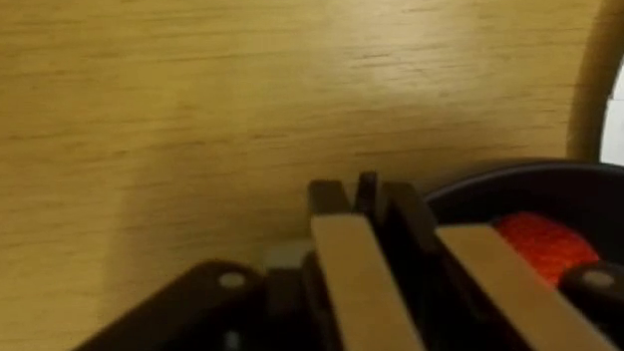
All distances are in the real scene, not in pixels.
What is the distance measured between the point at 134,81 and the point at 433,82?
96 mm

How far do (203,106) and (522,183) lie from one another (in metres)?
0.10

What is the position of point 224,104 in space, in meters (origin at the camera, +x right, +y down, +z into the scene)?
(-0.027, -0.022, 0.225)

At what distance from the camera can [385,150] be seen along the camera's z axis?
24.3 centimetres

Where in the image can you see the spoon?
[367,189]

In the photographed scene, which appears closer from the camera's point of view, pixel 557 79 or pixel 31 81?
pixel 31 81

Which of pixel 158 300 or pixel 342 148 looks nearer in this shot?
pixel 158 300

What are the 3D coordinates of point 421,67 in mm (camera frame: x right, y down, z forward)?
(35, -35, 239)

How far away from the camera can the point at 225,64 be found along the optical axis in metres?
0.22

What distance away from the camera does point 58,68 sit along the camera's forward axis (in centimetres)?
20.9

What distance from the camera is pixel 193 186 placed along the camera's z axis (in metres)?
0.23

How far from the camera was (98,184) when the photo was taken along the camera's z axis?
22.1cm

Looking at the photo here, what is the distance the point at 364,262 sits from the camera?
12.9 cm

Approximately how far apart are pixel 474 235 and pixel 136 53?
0.393 ft

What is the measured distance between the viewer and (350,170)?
0.24 m

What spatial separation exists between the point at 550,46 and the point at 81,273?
170mm

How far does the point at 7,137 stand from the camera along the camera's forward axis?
211mm

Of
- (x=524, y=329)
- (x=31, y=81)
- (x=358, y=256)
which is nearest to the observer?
(x=524, y=329)
